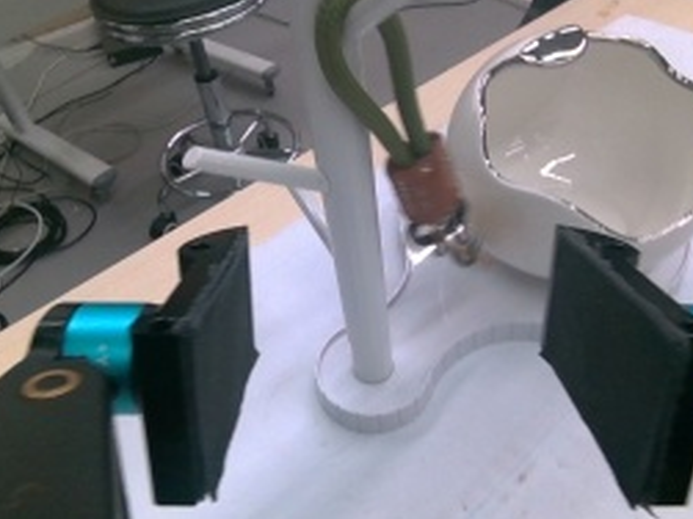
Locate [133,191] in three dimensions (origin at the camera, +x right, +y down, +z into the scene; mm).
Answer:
(-524, -166, 1479)

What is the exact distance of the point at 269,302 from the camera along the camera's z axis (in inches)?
13.82

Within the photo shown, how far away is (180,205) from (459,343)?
47.70 inches

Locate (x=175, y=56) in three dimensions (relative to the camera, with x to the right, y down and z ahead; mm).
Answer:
(-557, -659, 1956)

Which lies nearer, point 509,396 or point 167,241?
point 509,396

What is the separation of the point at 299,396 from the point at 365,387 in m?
0.038

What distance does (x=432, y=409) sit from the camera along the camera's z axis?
11.52 inches

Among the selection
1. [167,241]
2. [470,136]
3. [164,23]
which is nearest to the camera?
[470,136]

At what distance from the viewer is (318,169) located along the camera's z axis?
205 mm

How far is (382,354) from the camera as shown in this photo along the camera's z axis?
11.00 inches

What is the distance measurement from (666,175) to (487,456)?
0.573ft

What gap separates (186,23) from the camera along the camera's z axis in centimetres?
98.1

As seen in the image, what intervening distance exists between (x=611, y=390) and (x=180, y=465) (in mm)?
63

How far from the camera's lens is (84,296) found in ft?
1.272

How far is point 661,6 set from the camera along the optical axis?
570mm

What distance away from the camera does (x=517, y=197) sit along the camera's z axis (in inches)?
10.44

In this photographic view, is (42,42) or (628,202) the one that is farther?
(42,42)

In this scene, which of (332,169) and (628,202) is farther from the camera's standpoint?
(628,202)

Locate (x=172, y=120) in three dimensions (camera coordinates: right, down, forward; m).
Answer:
(-0.488, -0.390, 1.685)

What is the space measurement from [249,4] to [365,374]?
0.918 metres

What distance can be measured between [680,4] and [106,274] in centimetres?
56.7

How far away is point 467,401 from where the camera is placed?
0.293 meters

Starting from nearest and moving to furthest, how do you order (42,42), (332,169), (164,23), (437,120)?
(332,169), (437,120), (164,23), (42,42)
